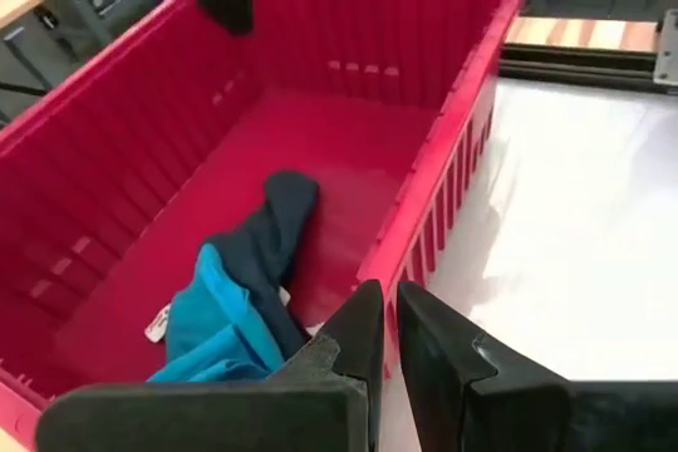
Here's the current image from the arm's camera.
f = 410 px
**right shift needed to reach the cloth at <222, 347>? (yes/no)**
no

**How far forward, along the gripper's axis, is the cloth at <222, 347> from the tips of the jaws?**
19.0 cm from the fingertips.

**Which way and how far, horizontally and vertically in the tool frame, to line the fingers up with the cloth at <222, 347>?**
The gripper should go 11.8 cm left and 15.4 cm down.

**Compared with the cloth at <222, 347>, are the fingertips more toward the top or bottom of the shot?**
The fingertips are nearer the top of the shot than the cloth at <222, 347>.

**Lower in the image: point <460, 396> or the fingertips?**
In the image, point <460, 396> appears lower than the fingertips.

